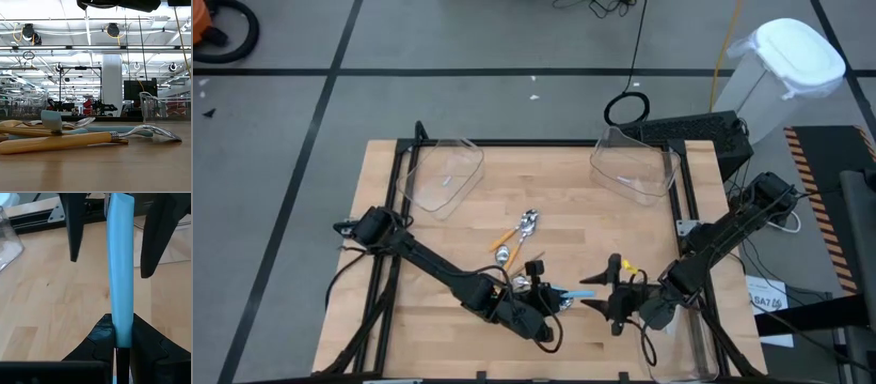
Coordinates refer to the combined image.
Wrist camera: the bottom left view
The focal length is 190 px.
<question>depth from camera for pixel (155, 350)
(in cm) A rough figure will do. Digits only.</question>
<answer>6</answer>
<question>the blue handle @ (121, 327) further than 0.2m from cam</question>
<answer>no</answer>
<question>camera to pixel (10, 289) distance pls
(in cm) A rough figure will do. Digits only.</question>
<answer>41</answer>
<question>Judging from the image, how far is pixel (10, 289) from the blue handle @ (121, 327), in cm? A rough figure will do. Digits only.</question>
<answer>38</answer>
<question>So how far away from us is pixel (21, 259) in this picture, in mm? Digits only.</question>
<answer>468</answer>
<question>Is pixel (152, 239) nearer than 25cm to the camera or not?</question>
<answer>yes</answer>
